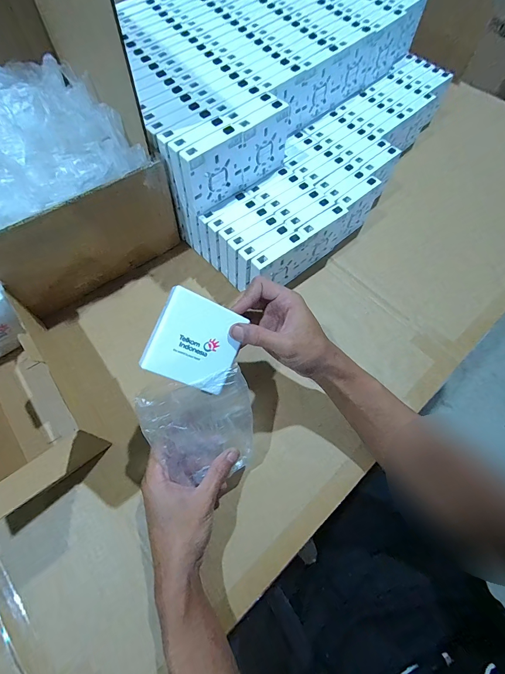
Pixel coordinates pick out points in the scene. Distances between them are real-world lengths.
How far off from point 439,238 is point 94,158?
21.13 inches

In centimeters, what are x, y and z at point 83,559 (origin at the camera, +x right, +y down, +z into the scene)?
(-18.0, 23.7, 34.7)

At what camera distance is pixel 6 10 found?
0.440m

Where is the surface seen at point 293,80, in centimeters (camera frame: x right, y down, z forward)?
(6.0, -37.3, 47.4)

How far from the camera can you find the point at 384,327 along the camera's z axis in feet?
1.602

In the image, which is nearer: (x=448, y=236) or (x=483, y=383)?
(x=448, y=236)

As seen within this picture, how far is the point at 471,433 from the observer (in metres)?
1.138

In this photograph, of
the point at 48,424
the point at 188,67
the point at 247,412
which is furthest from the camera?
the point at 188,67

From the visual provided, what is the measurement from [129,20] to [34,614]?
78.6cm

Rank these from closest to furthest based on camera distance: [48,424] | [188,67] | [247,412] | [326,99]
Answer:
[247,412] < [48,424] < [188,67] < [326,99]

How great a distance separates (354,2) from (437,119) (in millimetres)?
285

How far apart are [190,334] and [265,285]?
0.097m

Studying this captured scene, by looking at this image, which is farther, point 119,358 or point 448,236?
point 448,236

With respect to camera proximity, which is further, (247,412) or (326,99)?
(326,99)

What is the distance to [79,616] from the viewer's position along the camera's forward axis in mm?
325

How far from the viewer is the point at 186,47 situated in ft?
1.585

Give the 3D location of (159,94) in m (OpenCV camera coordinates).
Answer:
(-0.123, -0.321, 0.432)

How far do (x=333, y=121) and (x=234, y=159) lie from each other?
0.253m

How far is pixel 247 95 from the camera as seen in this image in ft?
1.443

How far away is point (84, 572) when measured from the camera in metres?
0.343

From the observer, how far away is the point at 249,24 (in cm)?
51.9

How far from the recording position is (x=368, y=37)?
529 millimetres

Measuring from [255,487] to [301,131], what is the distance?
1.817 ft
